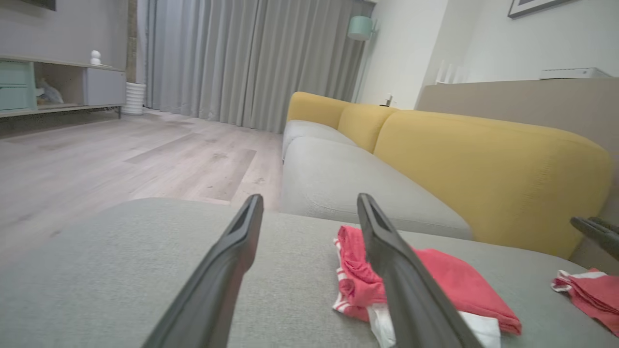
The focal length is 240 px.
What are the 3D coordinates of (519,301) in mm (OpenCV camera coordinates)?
(300, 168, 321)

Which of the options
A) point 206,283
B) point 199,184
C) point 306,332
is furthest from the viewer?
point 199,184

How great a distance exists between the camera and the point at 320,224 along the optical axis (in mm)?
444

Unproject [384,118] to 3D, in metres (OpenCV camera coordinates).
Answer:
(0.535, -0.468, 1.679)

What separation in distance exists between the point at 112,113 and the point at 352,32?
2942 millimetres

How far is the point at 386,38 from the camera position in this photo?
103.04 inches

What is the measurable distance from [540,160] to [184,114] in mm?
3836

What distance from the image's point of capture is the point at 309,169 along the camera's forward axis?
2.885 ft

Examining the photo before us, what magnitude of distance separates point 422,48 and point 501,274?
199.8cm

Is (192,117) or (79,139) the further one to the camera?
(192,117)

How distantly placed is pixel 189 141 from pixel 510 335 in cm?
238.3

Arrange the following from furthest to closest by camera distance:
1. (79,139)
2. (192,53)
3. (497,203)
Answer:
1. (192,53)
2. (79,139)
3. (497,203)

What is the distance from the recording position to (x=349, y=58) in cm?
343.1

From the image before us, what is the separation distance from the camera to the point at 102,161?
1.36m

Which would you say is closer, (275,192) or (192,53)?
(275,192)

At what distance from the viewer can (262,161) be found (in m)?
2.06

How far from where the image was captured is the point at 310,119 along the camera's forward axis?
2.81 m

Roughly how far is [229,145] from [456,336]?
245.4 cm

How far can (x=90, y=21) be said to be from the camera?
2.11 m

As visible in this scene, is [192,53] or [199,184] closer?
[199,184]

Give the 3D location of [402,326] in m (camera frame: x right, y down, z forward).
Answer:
(0.025, 0.038, 0.062)

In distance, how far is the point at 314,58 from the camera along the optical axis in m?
3.37

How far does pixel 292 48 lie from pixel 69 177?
9.949ft
